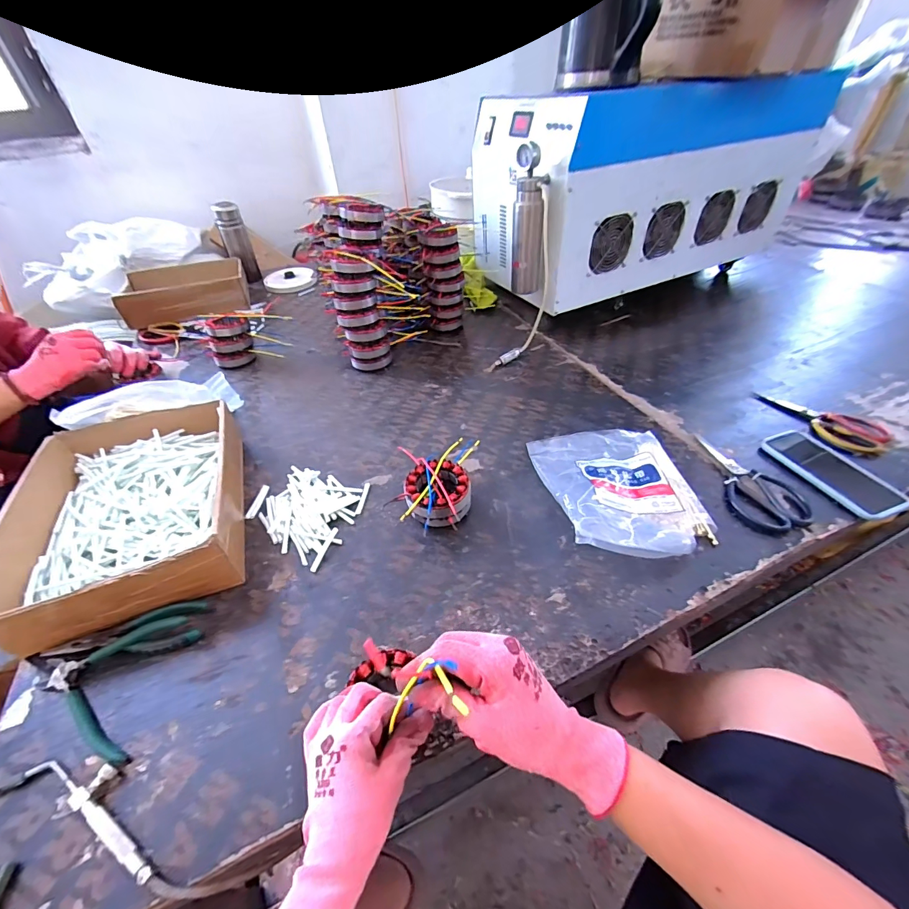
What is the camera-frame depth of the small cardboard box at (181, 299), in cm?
112.0
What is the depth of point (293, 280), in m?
1.255
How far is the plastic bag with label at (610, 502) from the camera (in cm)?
56.8
